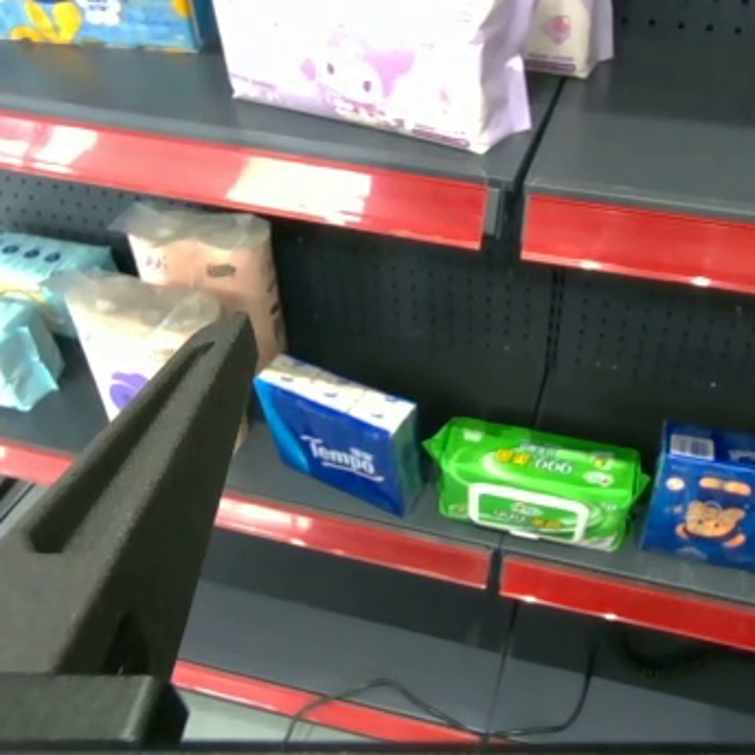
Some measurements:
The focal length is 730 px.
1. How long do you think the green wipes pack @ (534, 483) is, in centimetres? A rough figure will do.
about 17 centimetres
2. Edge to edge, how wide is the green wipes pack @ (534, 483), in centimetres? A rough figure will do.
about 10 centimetres
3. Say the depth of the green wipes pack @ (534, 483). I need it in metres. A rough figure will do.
about 0.64 metres
